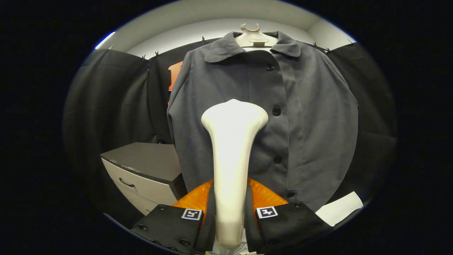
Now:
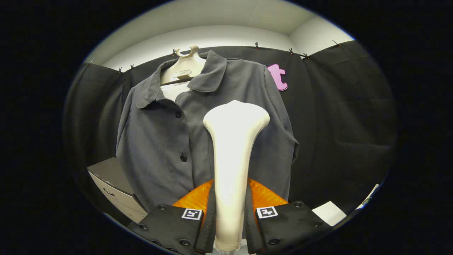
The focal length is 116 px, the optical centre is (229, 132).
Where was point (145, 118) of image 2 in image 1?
[219, 73]
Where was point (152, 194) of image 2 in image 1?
[210, 171]
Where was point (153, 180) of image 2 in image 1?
hidden
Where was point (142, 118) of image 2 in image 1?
[214, 73]
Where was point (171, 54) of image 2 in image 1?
[201, 41]
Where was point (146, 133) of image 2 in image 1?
[221, 87]
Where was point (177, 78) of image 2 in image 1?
[253, 43]
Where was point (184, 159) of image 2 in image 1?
[279, 113]
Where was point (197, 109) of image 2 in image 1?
[286, 67]
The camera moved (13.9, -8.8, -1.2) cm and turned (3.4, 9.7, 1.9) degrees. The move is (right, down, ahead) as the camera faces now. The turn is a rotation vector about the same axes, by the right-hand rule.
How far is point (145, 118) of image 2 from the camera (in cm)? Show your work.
Same point in image 1: (219, 73)
Lens distortion: too large to triangulate
Depth by eye ≈ 21.8 cm
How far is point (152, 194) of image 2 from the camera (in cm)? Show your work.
Same point in image 1: (210, 171)
Lens distortion: too large to triangulate
Depth by eye ≈ 21.3 cm
